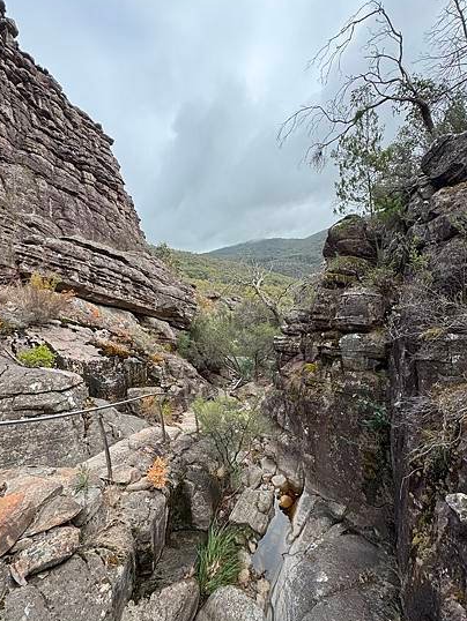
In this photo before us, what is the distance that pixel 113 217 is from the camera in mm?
20021

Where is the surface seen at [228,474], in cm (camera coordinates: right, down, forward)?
(-14, 412, 729)

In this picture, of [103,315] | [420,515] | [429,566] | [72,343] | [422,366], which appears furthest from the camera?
[103,315]

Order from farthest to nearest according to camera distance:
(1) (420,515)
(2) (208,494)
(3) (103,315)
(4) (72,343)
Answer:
1. (3) (103,315)
2. (4) (72,343)
3. (2) (208,494)
4. (1) (420,515)

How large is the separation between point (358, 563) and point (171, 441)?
4.34m

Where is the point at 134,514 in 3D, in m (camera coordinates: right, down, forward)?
(-1.50, 3.09, 4.38)

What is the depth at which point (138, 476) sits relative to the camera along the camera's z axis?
516 cm

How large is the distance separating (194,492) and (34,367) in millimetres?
4824

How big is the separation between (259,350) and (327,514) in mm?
10607

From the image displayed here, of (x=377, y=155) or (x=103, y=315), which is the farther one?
(x=103, y=315)

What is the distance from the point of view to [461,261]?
502cm

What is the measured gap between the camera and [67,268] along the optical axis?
11930 mm

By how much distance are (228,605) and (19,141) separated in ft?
70.8

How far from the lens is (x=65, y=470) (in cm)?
487

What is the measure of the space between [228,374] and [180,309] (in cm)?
480

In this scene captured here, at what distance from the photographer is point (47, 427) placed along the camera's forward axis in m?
5.77

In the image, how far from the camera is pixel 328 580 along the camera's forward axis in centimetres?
506

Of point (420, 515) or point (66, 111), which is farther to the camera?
point (66, 111)

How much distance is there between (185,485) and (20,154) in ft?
61.3

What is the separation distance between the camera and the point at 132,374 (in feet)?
33.0

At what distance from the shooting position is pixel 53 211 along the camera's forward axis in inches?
635

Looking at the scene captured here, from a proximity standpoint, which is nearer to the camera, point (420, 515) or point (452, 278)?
point (420, 515)

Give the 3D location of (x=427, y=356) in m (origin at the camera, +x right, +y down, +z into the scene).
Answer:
(3.14, 0.76, 4.86)
